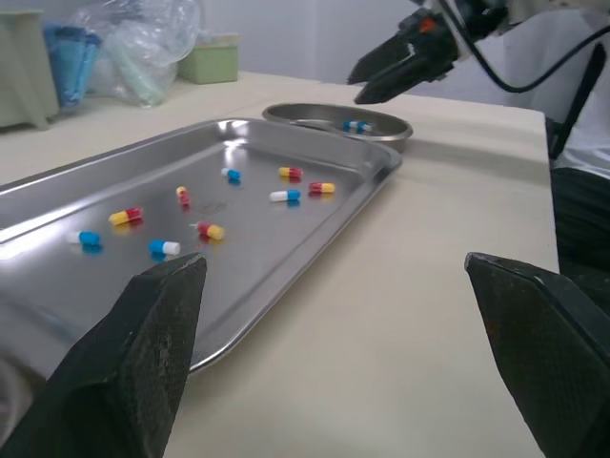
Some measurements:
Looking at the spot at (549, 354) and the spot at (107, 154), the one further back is the spot at (107, 154).
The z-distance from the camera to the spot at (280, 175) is 33.6 centimeters.
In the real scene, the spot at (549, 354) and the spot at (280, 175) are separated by 28.5 centimeters, point to point.
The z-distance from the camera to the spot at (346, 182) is 32.6 centimeters.
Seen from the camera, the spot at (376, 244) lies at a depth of 24.3 centimeters.
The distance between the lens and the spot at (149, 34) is 58.1 centimeters.
